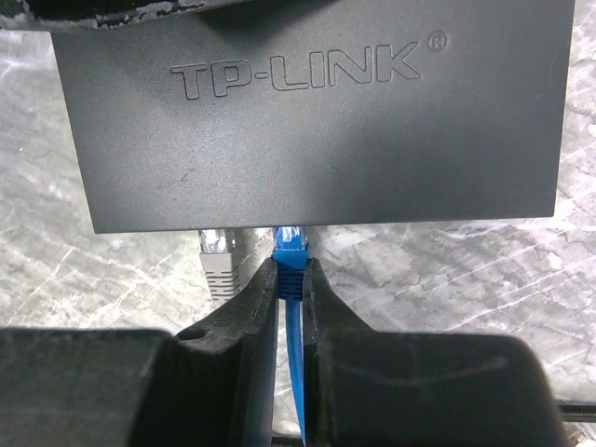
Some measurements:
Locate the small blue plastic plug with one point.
[290, 244]

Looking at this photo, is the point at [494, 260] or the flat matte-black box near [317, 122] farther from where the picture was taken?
the point at [494, 260]

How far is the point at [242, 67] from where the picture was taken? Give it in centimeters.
11 centimetres

